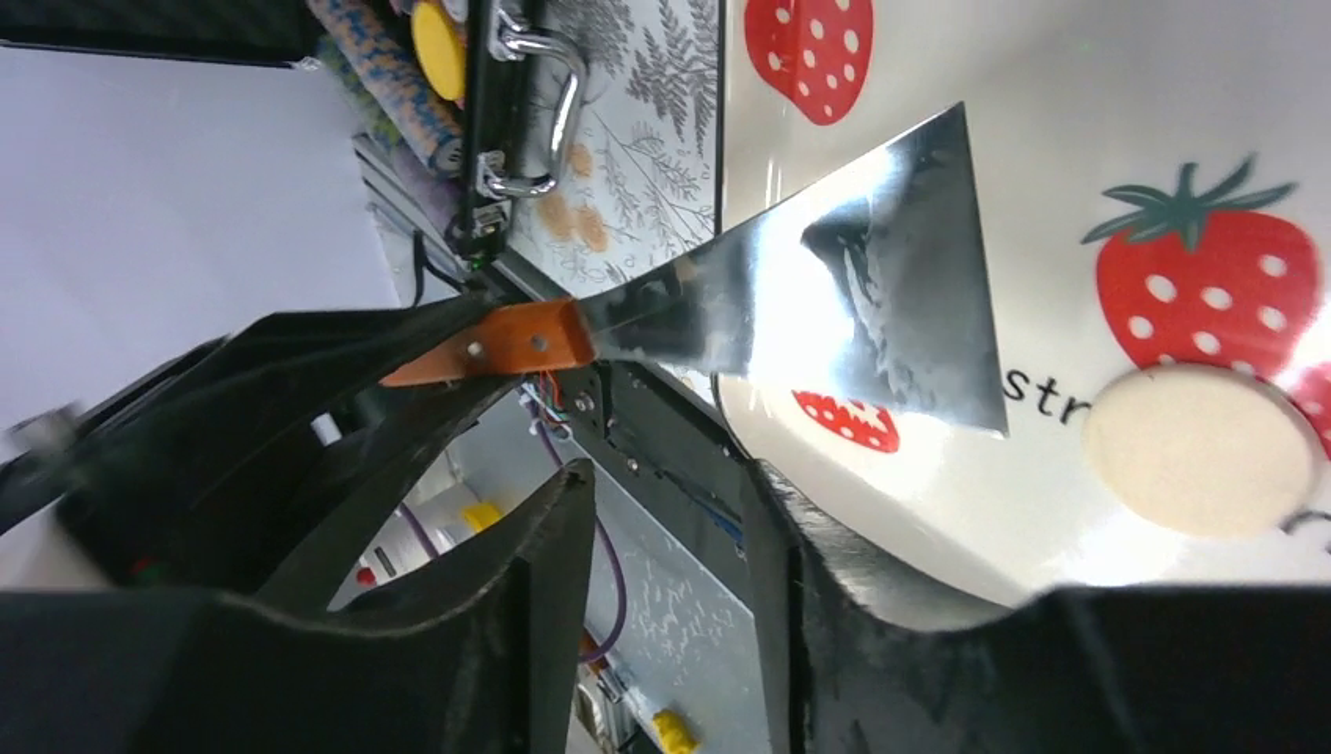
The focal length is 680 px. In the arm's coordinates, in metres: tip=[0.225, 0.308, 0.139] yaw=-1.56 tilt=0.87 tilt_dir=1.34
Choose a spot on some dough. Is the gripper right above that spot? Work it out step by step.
Dough: pixel (1199, 443)
Spot straight below the gripper: (977, 271)
Error right in the image ≈ 0.074 m
Error up in the image ≈ -0.022 m
Image right, in the arm's axes = (cos(yaw), sin(yaw)) = (cos(-1.56), sin(-1.56)) = (0.011, -1.000)
Image up, in the arm's axes = (-sin(yaw), cos(yaw)) = (1.000, 0.011)
Move = error right × image right + error up × image up = 0.074 × (0.011, -1.000) + (-0.022) × (1.000, 0.011) = (-0.021, -0.074) m
Goal = tip + move = (0.225, 0.308) + (-0.021, -0.074) = (0.204, 0.234) m
Distance to move = √((-0.021)² + (-0.074)²) = 0.077 m
Lined up (within 0.02 m)? 0.077 ≥ 0.02, so no
